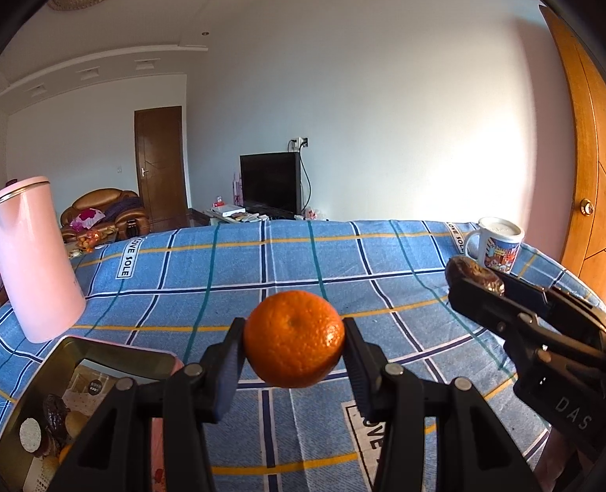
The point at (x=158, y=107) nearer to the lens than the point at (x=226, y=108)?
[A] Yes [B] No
[B] No
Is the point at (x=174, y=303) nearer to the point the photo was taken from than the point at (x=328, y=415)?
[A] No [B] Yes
[A] No
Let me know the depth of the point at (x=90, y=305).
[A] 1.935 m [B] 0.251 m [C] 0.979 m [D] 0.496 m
[B] 0.251 m
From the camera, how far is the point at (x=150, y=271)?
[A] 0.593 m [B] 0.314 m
[B] 0.314 m
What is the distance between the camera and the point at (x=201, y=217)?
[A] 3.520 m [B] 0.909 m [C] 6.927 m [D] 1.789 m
[A] 3.520 m
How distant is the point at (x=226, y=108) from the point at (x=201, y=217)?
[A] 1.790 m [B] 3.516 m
[A] 1.790 m
